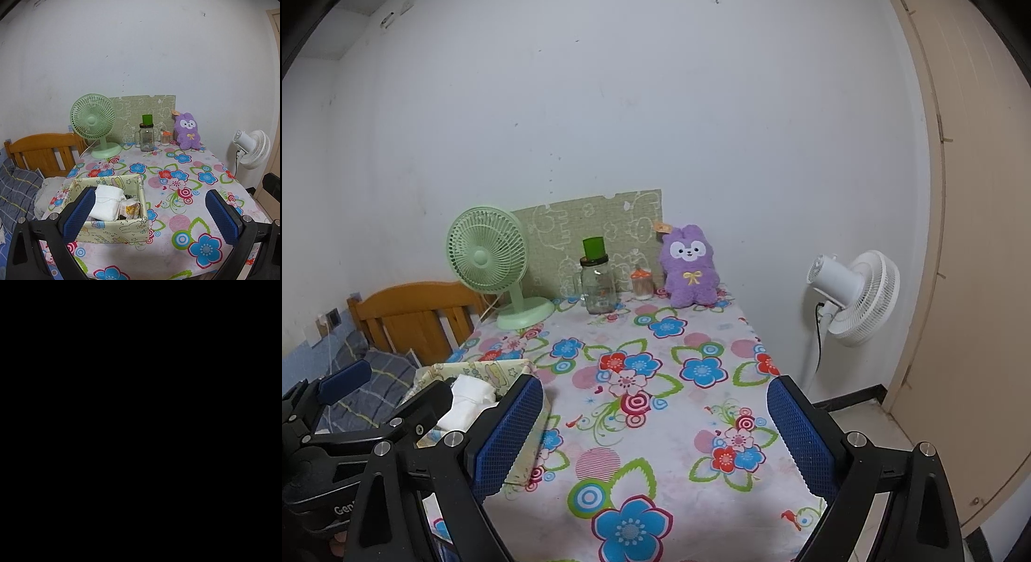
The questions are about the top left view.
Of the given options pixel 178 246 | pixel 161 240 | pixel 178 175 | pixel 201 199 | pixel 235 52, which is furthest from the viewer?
pixel 235 52

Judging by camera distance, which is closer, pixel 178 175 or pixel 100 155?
pixel 178 175

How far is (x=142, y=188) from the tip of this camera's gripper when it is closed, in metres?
0.184

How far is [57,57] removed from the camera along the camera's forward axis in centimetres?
60.7

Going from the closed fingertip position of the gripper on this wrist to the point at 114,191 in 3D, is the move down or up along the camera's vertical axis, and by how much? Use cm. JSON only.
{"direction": "down", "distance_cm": 7.4}

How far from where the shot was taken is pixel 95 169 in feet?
1.861

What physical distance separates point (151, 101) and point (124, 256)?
2.385ft

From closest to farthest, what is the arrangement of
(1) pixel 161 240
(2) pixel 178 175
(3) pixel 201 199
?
(1) pixel 161 240
(3) pixel 201 199
(2) pixel 178 175

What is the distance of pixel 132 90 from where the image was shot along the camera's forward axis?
71.9 cm

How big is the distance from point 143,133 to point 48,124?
669 millimetres

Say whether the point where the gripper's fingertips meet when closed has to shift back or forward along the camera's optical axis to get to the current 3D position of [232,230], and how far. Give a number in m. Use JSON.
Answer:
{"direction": "back", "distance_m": 0.077}

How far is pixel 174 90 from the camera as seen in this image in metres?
0.718

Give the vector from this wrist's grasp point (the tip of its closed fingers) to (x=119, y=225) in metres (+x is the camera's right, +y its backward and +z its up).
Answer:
(-0.048, -0.077, -0.109)

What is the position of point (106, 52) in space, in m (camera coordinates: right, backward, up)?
(-0.200, -0.628, 0.507)

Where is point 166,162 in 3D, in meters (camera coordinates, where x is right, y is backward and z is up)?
(0.119, -0.577, -0.101)

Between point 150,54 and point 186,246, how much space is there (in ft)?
2.767

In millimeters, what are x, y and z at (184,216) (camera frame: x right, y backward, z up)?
(118, -302, -207)

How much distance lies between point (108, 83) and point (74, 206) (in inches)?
29.00

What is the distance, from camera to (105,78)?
689 mm

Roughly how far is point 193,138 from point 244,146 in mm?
378

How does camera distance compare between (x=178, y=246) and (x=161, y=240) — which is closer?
(x=178, y=246)

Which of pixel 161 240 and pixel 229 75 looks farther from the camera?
pixel 229 75

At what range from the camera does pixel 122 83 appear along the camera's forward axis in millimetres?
703

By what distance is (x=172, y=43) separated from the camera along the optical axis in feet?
1.993

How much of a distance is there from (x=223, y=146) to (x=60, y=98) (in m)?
1.178

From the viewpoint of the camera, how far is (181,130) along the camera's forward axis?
0.693m

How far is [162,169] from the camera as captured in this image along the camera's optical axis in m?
0.527
